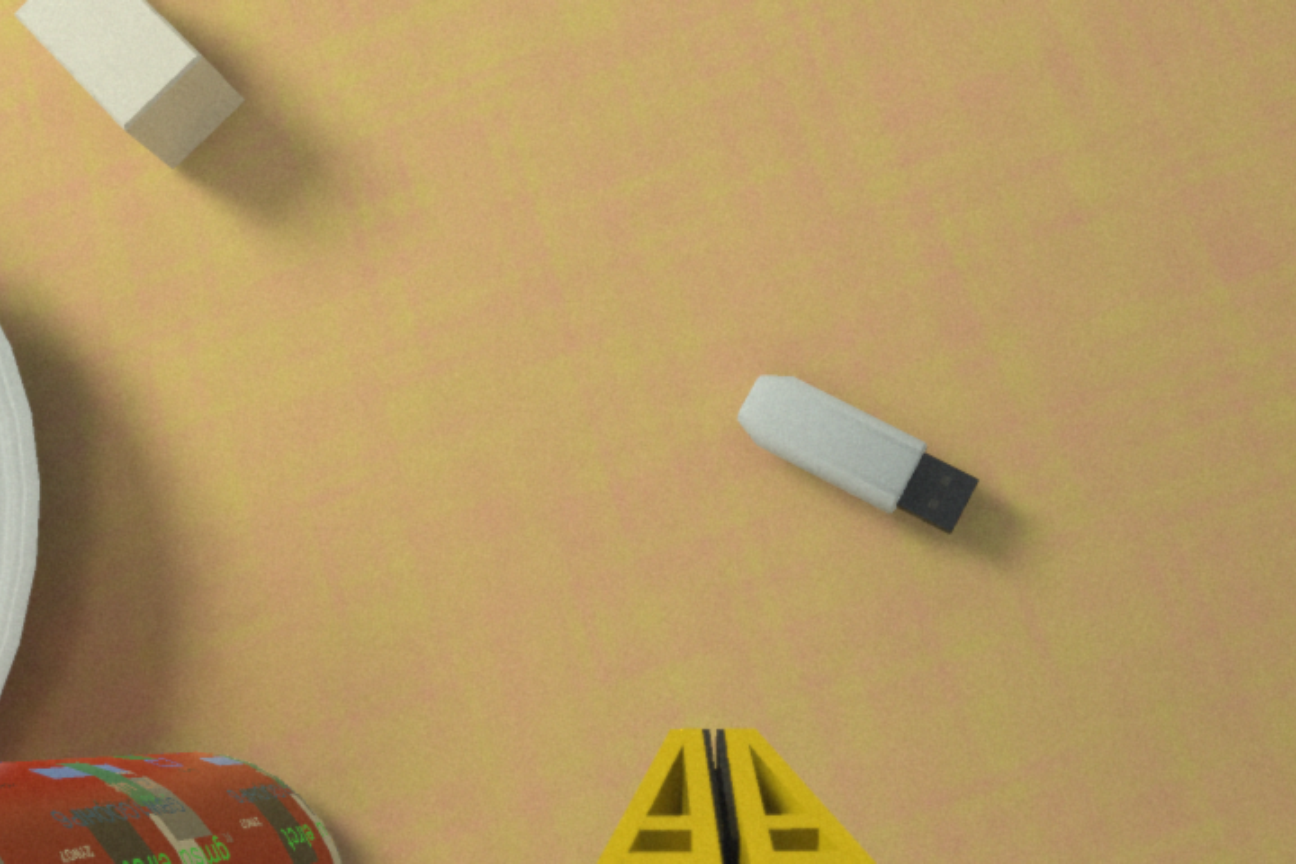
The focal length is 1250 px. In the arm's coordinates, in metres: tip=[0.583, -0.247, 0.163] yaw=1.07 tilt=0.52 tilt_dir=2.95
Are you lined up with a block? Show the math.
Block: at (135, 71)
Spot straight below the gripper: (765, 760)
Gap right in the picture ≈ -0.137 m
Gap up in the picture ≈ 0.151 m
Picture right, in the arm's axes = (cos(yaw), sin(yaw)) = (cos(1.07), sin(1.07)) = (0.480, 0.877)
Picture up, in the arm's axes = (-sin(yaw), cos(yaw)) = (-0.877, 0.480)
Move = gap right × picture right + gap up × picture up = -0.137 × (0.480, 0.877) + 0.151 × (-0.877, 0.480) = (-0.198, -0.048) m
Target = tip + move = (0.583, -0.247) + (-0.198, -0.048) = (0.385, -0.295) m
Length of the move = √((-0.198)² + (-0.048)²) = 0.204 m
Lined up (within 0.02 m)? 0.204 ≥ 0.02, so no
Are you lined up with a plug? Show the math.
Plug: at (854, 450)
Spot straight below the gripper: (765, 760)
Gap right in the picture ≈ 0.019 m
Gap up in the picture ≈ 0.061 m
Picture right, in the arm's axes = (cos(yaw), sin(yaw)) = (cos(1.07), sin(1.07)) = (0.480, 0.877)
Picture up, in the arm's axes = (-sin(yaw), cos(yaw)) = (-0.877, 0.480)
Move = gap right × picture right + gap up × picture up = 0.019 × (0.480, 0.877) + 0.061 × (-0.877, 0.480) = (-0.044, 0.046) m
Target = tip + move = (0.583, -0.247) + (-0.044, 0.046) = (0.539, -0.201) m
Length of the move = √((-0.044)² + 0.046²) = 0.064 m
Lined up (within 0.02 m)? 0.064 ≥ 0.02, so no
